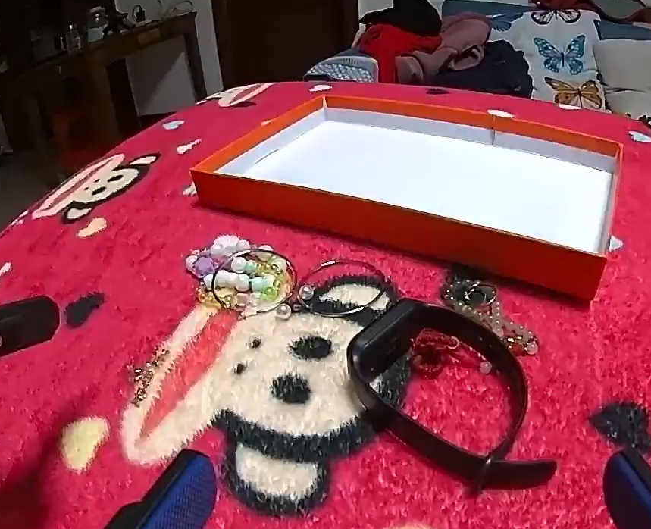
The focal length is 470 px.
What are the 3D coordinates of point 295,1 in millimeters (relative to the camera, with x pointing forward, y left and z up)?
(2262, 227, 1443)

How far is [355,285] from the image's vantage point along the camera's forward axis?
25.7cm

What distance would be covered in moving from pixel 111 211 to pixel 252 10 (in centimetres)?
247.7

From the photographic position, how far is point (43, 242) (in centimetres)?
37.8

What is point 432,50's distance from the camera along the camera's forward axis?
147.5cm

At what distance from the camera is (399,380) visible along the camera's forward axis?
19.8 centimetres

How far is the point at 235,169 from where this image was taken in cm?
39.1

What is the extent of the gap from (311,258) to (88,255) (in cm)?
19.0

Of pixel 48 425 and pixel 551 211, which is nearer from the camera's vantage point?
pixel 48 425

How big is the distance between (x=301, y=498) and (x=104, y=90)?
235.1cm

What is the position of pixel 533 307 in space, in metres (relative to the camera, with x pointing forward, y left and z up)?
(0.229, -0.110, -0.022)

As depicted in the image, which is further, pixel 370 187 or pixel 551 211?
pixel 370 187

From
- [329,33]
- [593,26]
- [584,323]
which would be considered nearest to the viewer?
[584,323]

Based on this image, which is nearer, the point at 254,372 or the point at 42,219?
the point at 254,372

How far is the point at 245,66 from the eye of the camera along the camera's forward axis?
8.375 feet

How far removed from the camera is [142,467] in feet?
0.584

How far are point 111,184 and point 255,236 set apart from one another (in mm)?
239

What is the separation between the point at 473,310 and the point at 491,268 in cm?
3.3

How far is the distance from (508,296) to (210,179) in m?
0.228

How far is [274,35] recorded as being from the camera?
2.425 metres

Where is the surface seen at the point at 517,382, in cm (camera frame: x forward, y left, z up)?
(18.0, -8.0, -4.9)

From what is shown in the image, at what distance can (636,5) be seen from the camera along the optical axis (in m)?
1.431

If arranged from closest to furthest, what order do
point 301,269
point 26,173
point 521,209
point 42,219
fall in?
point 301,269, point 521,209, point 42,219, point 26,173
